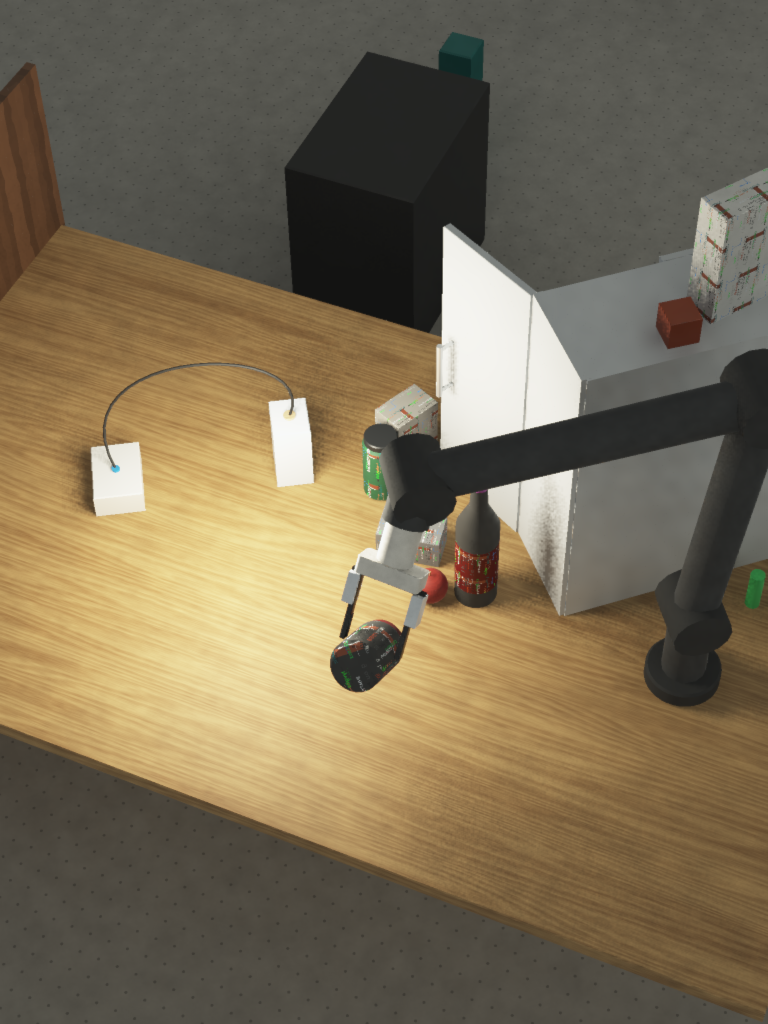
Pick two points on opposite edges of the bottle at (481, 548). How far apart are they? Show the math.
Real size ≈ 7.3 cm
Edges: (455, 547), (498, 549)
Size in pixels = √((498 − 455)² + (549 − 547)²) = 43 px
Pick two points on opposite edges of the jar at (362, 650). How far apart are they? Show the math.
Real size ≈ 8.4 cm
Edges: (348, 636), (386, 674)
Size in pixels = √((386 − 348)² + (674 − 636)²) = 54 px
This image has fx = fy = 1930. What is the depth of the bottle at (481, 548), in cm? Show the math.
Depth = focal length × real size / size in pixels = 1930 × 7.3 / 43 = 327.7 cm
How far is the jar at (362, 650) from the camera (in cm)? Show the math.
Depth = focal length × real size / size in pixels = 1930 × 8.4 / 54 = 300.2 cm
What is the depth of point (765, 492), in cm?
330.6
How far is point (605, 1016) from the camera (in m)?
3.700
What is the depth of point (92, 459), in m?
3.568
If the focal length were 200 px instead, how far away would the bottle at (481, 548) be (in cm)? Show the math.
Depth = focal length × real size / size in pixels = 200 × 7.3 / 43 = 34.0 cm
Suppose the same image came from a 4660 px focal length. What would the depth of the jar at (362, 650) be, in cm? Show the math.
Depth = focal length × real size / size in pixels = 4660 × 8.4 / 54 = 724.9 cm
